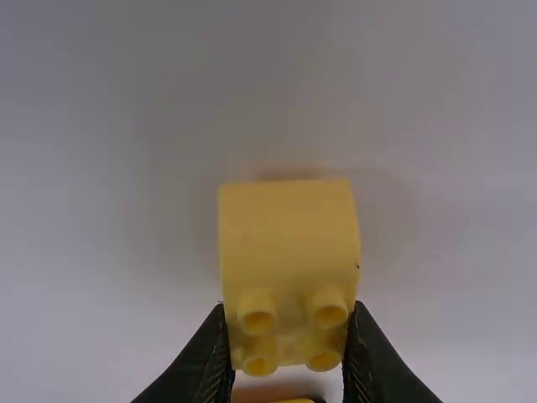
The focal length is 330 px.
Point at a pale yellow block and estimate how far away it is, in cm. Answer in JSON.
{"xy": [289, 238], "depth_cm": 7.6}
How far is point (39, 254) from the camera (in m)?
0.101
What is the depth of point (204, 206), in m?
0.096
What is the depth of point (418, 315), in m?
0.128
